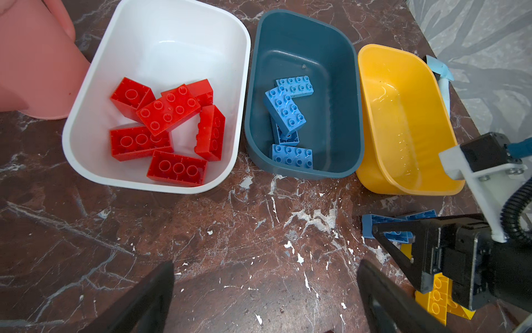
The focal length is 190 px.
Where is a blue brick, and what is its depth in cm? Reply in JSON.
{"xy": [294, 156], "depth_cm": 27.2}
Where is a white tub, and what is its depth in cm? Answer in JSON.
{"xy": [170, 43], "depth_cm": 29.2}
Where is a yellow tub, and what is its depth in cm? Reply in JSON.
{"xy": [409, 132], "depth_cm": 36.7}
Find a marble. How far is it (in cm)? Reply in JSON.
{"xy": [265, 245], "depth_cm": 25.0}
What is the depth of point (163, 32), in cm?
27.9
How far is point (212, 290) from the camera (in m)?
0.222
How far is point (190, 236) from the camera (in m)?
0.233
